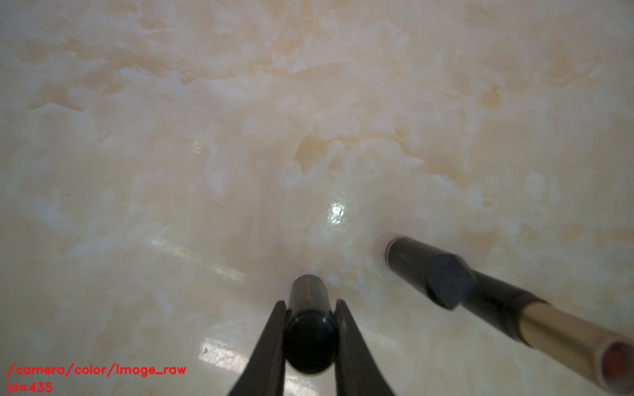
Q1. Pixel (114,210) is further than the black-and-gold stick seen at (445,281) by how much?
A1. 3.0 cm

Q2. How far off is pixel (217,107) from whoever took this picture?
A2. 12.1 cm

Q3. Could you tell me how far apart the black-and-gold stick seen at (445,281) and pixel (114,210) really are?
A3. 15.8 cm

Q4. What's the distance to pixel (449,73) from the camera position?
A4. 13.1 cm

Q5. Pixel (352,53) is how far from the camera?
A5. 12.8 cm

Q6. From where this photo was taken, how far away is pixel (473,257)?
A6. 12.8 cm

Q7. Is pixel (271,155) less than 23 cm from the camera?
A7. Yes

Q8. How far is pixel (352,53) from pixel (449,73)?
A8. 5.9 cm

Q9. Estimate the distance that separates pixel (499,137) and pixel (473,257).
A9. 6.8 cm

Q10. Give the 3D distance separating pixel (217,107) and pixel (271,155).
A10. 3.8 cm

